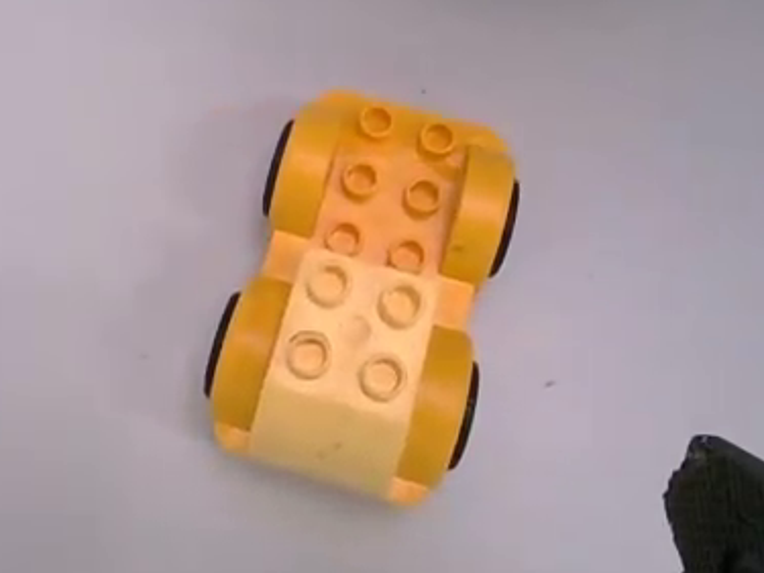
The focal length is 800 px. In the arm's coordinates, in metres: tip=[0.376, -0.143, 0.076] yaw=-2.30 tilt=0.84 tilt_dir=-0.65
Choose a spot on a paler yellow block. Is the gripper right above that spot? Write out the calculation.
Paler yellow block: pixel (341, 378)
Spot straight below the gripper: (325, 494)
Offset right in the picture: about 0.006 m
Offset up in the picture: about 0.022 m
Picture right, in the arm's axes = (cos(yaw), sin(yaw)) = (cos(-2.30), sin(-2.30)) = (-0.666, -0.746)
Picture up, in the arm's axes = (-sin(yaw), cos(yaw)) = (0.746, -0.666)
Move = offset right * picture right + offset up * picture up = 0.006 * (-0.666, -0.746) + 0.022 * (0.746, -0.666) = (0.012, -0.019) m
New position = tip + move = (0.376, -0.143) + (0.012, -0.019) = (0.388, -0.162) m
Distance to move = sqrt(0.012^2 + (-0.019)^2) = 0.022 m
Lined up (within 0.02 m)? 0.022 >= 0.02, so no
